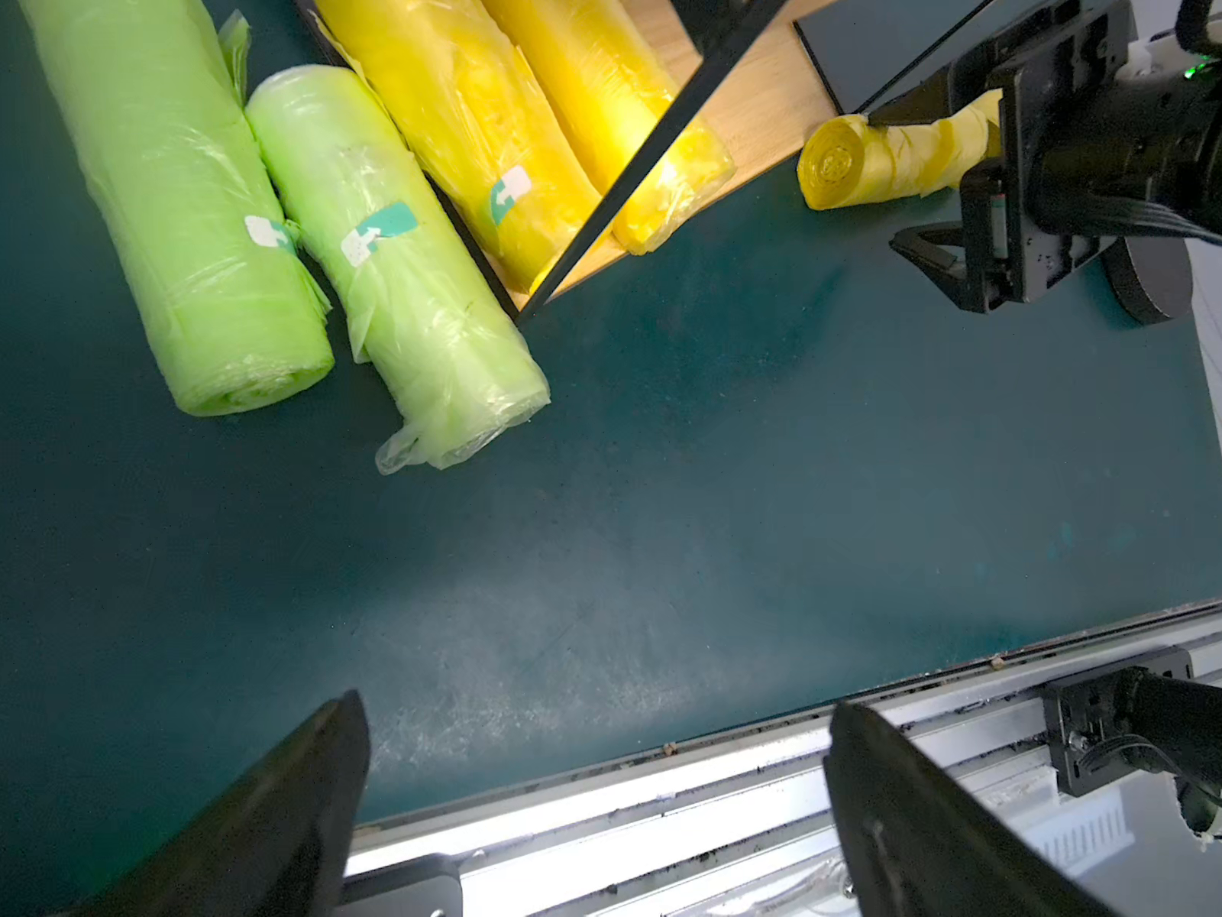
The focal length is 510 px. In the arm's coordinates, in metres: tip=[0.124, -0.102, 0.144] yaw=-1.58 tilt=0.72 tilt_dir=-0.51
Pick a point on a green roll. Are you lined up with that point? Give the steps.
Green roll: pixel (233, 303)
Where the gripper would land, going straight down: (474, 614)
Error right in the picture ≈ -0.085 m
Error up in the picture ≈ 0.100 m
Picture right, in the arm's axes = (cos(yaw), sin(yaw)) = (cos(-1.58), sin(-1.58)) = (-0.009, -1.000)
Picture up, in the arm's axes = (-sin(yaw), cos(yaw)) = (1.000, -0.009)
Move = error right × picture right + error up × picture up = -0.085 × (-0.009, -1.000) + 0.100 × (1.000, -0.009) = (0.101, 0.084) m
Target = tip + move = (0.124, -0.102) + (0.101, 0.084) = (0.225, -0.018) m
Length of the move = √(0.101² + 0.084²) = 0.131 m
Lined up (within 0.02 m)? 0.131 ≥ 0.02, so no
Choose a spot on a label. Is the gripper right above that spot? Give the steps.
Label: pixel (390, 221)
Where the gripper would land, going straight down: (474, 614)
Error right in the picture ≈ -0.041 m
Error up in the picture ≈ 0.136 m
Picture right, in the arm's axes = (cos(yaw), sin(yaw)) = (cos(-1.58), sin(-1.58)) = (-0.009, -1.000)
Picture up, in the arm's axes = (-sin(yaw), cos(yaw)) = (1.000, -0.009)
Move = error right × picture right + error up × picture up = -0.041 × (-0.009, -1.000) + 0.136 × (1.000, -0.009) = (0.136, 0.040) m
Target = tip + move = (0.124, -0.102) + (0.136, 0.040) = (0.260, -0.062) m
Length of the move = √(0.136² + 0.040²) = 0.142 m
Lined up (within 0.02 m)? 0.142 ≥ 0.02, so no
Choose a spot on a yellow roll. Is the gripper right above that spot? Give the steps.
Yellow roll: pixel (609, 87)
Where the gripper would land, going straight down: (474, 614)
Error right in the picture ≈ 0.038 m
Error up in the picture ≈ 0.201 m
Picture right, in the arm's axes = (cos(yaw), sin(yaw)) = (cos(-1.58), sin(-1.58)) = (-0.009, -1.000)
Picture up, in the arm's axes = (-sin(yaw), cos(yaw)) = (1.000, -0.009)
Move = error right × picture right + error up × picture up = 0.038 × (-0.009, -1.000) + 0.201 × (1.000, -0.009) = (0.201, -0.040) m
Target = tip + move = (0.124, -0.102) + (0.201, -0.040) = (0.325, -0.142) m
Length of the move = √(0.201² + (-0.040)²) = 0.205 m
Lined up (within 0.02 m)? 0.205 ≥ 0.02, so no
